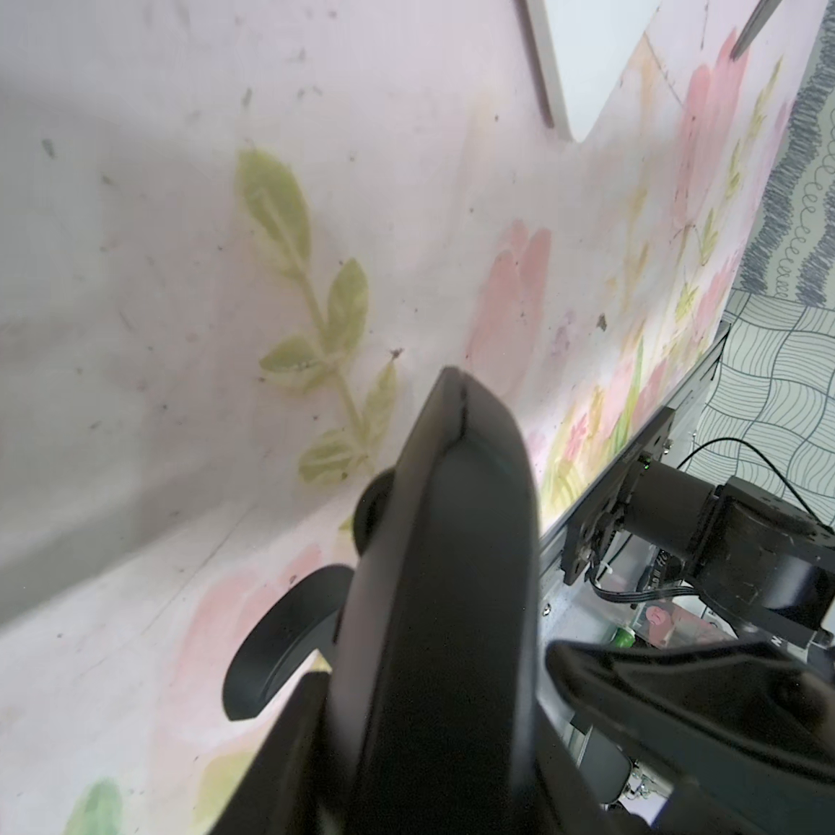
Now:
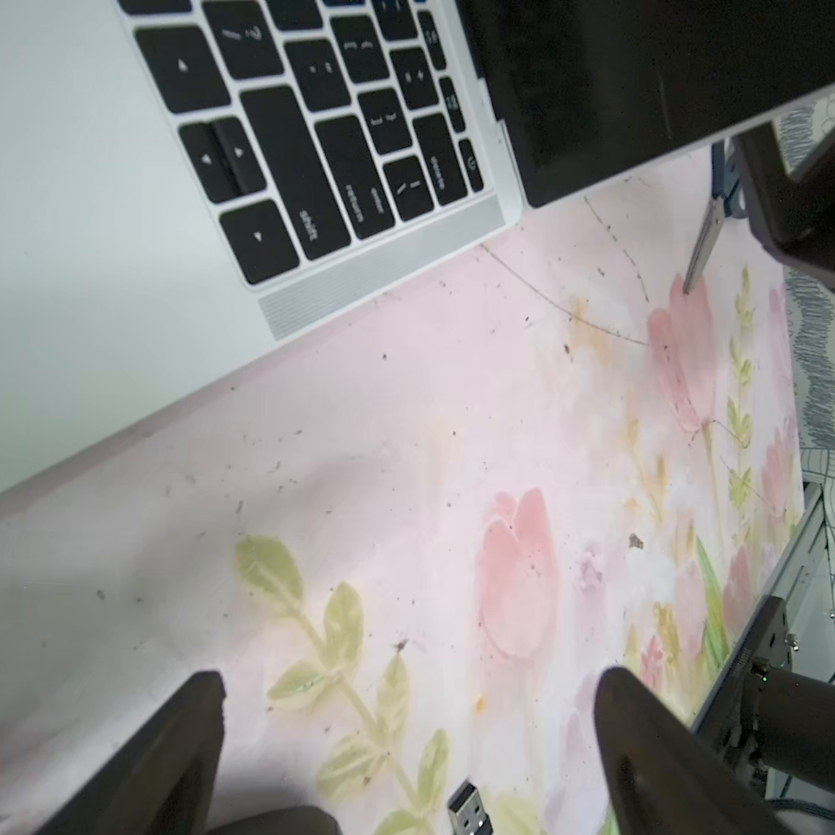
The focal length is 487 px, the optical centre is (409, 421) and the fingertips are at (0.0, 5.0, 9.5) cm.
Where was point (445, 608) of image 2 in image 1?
[442, 327]
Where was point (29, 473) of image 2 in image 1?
out of view
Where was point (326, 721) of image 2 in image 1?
[316, 409]
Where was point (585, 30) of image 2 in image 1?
out of view
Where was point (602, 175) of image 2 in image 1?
out of view
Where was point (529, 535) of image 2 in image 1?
[528, 279]
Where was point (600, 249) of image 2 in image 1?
out of view
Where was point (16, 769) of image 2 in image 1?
out of view
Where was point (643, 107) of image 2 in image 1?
out of view
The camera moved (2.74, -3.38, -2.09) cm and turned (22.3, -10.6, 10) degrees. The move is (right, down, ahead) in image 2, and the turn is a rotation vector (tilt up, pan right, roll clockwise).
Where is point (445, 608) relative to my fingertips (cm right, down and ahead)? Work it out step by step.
In image 1: (442, 327)
Lens distortion: small, but non-square pixels can throw off triangulation
Depth by eye: about 17.6 cm
Right of the camera: about 1.3 cm
Down from the camera: about 6.3 cm
Offset = (right, down, depth) - fingertips = (1.3, 6.3, 17.6) - (0.0, 5.0, 9.5) = (1.3, 1.3, 8.1) cm
Between the fingers? no
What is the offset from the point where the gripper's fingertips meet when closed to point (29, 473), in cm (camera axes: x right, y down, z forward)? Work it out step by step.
In image 1: out of view, so can't triangulate
Depth by eye: about 10.0 cm
Right of the camera = (x - centre x) * depth / focal length = (29 - 409) * 10.0 / 487 = -7.8 cm
Down from the camera = (y - centre y) * depth / focal length = (473 - 421) * 10.0 / 487 = 1.1 cm
Offset = (right, down, depth) - fingertips = (-7.8, 1.1, 10.0) - (0.0, 5.0, 9.5) = (-7.8, -3.9, 0.5) cm
Between the fingers? no
